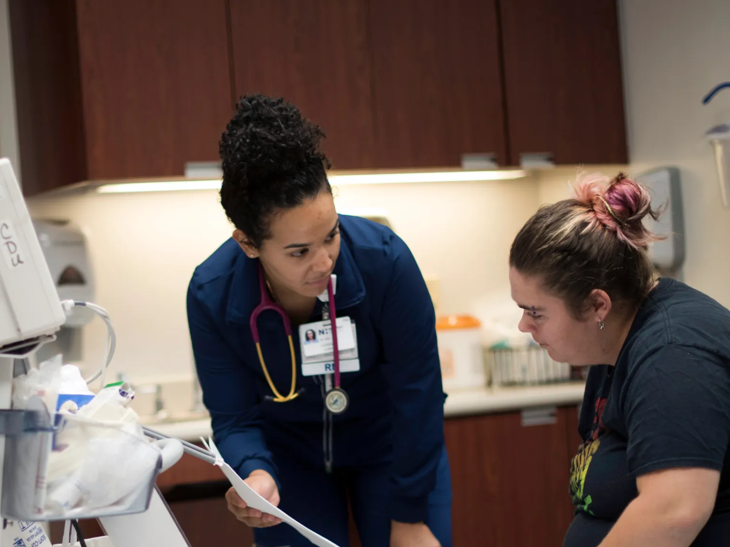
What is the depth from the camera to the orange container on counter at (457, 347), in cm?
383.6
